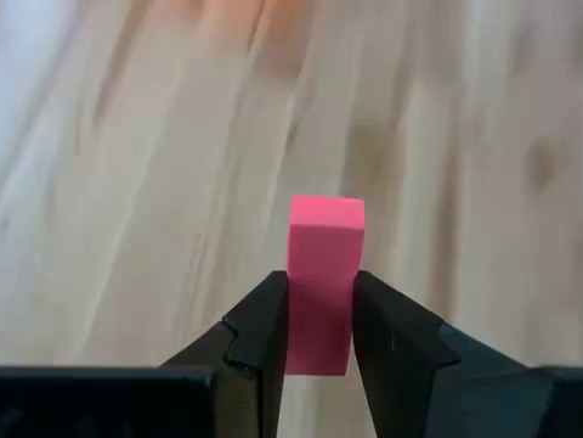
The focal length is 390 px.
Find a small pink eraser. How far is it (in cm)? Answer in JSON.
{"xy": [326, 218], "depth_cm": 9.5}
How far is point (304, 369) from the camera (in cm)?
10.6
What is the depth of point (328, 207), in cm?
9.8
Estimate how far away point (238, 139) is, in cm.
29.4
